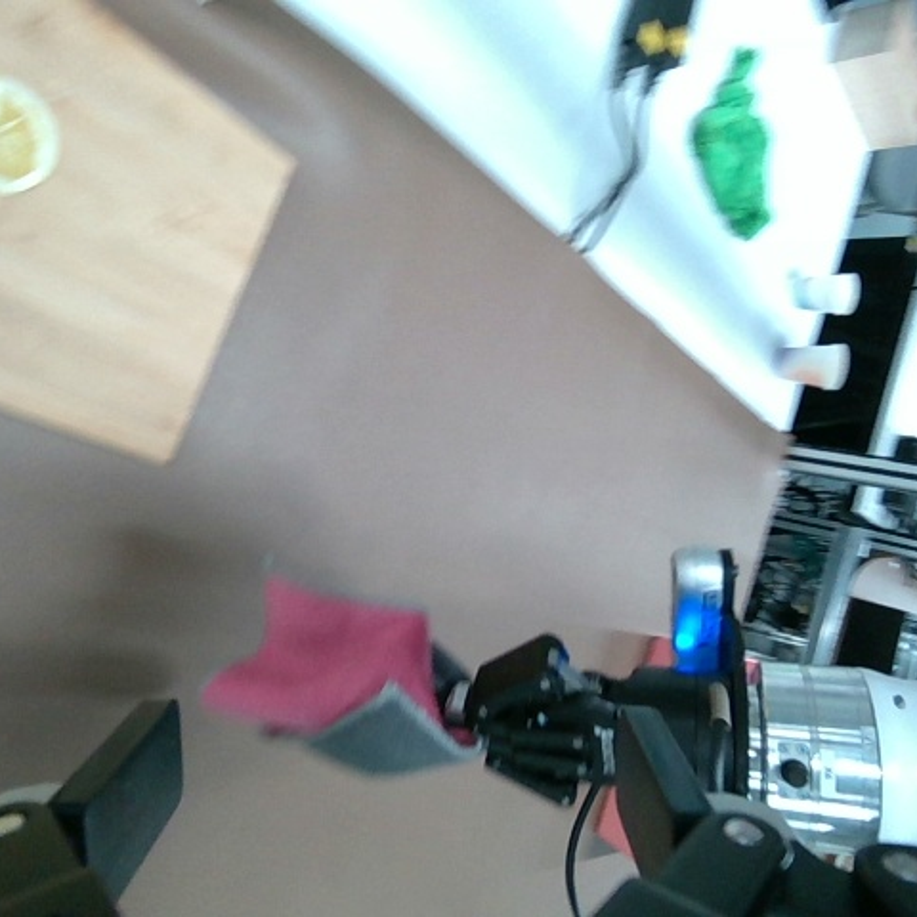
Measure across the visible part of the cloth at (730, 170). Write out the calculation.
True size ≈ 19.9 cm
Edge pixels: (726, 76), (734, 234)
Size in pixels = √((734 - 726)² + (234 - 76)²) = 158 px
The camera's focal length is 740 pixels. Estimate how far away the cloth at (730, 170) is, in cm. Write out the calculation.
Depth = focal length × true size / size in pixels = 740 × 19.9 / 158 = 93.2 cm
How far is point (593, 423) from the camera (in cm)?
87.3
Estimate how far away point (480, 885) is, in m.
0.88
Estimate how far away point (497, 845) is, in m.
0.89
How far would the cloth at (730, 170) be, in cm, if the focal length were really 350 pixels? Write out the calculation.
Depth = focal length × true size / size in pixels = 350 × 19.9 / 158 = 44.1 cm
